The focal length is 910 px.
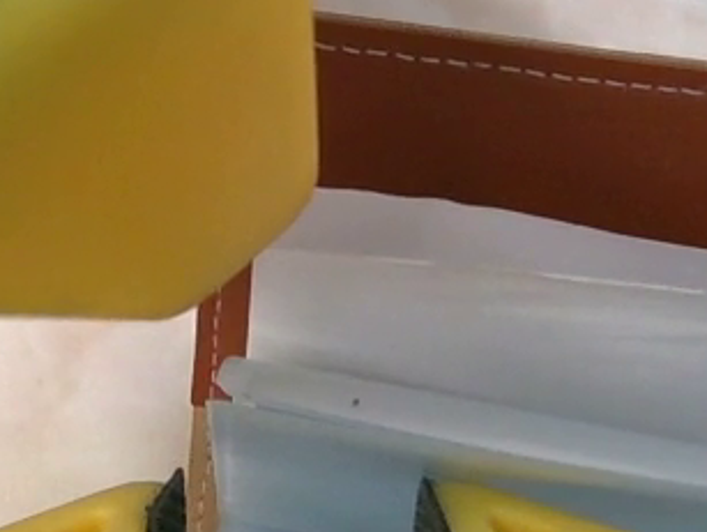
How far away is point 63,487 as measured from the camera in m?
0.141

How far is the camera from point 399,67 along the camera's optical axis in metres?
0.091

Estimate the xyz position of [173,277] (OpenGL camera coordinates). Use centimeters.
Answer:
(-1.2, -0.1, -6.2)

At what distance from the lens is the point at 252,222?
0.208 ft

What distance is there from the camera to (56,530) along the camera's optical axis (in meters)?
0.080

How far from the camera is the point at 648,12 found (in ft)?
0.660

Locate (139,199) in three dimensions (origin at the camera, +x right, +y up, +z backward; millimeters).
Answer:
(-12, 4, -52)

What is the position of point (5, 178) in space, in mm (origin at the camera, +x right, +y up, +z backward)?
(-17, 4, -42)

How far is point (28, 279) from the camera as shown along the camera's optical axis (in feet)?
0.164

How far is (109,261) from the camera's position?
0.179ft

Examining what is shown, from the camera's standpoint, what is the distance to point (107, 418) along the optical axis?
0.480 ft

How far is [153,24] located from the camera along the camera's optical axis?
1.62 inches
